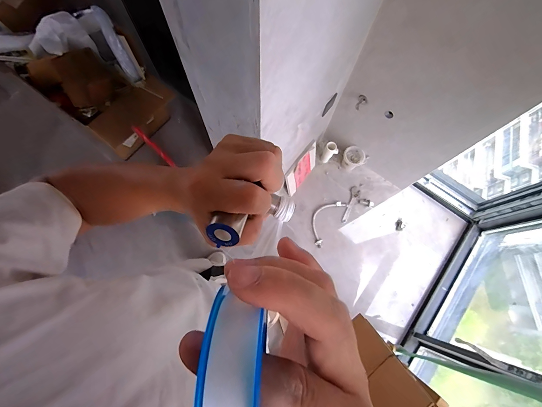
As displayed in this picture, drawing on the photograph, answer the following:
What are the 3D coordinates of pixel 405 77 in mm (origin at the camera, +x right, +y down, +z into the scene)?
(567, -530, 1129)

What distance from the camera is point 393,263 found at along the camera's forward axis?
162.2 centimetres

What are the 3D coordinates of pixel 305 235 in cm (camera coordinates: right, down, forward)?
(20.0, 18.3, 155.9)

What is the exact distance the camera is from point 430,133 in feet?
3.98

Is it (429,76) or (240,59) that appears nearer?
(240,59)

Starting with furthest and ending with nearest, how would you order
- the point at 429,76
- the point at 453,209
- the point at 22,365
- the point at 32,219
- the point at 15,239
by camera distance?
1. the point at 453,209
2. the point at 429,76
3. the point at 32,219
4. the point at 15,239
5. the point at 22,365

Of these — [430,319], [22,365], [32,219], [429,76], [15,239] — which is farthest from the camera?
[430,319]

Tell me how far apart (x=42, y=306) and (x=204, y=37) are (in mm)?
520

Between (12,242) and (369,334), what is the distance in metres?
1.16

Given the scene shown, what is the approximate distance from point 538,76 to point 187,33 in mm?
1046

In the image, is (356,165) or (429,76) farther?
(356,165)

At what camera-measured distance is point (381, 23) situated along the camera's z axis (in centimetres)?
101.1

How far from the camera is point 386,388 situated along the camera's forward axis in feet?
2.99

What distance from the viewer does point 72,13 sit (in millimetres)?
1088

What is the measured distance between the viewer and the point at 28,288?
0.22 m

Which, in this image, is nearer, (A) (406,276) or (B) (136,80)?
(B) (136,80)

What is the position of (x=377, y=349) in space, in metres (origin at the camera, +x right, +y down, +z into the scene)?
(0.406, 0.557, 1.020)

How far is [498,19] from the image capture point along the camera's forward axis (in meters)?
0.82

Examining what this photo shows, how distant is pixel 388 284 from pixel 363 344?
0.60 meters

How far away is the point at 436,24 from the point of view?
924mm

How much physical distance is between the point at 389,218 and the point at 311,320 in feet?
5.50

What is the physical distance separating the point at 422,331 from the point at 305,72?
4.594 feet

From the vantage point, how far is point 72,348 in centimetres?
20.2
